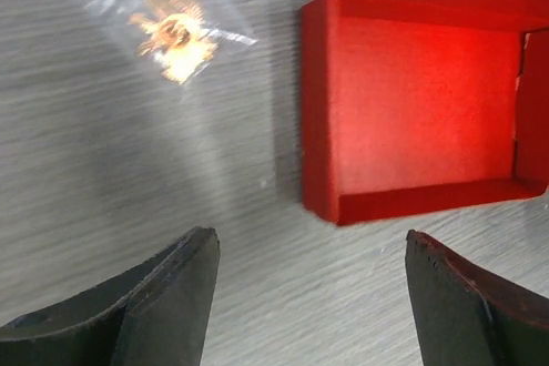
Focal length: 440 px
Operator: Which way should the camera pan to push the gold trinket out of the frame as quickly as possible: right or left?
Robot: right
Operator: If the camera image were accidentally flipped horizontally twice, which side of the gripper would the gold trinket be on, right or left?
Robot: left
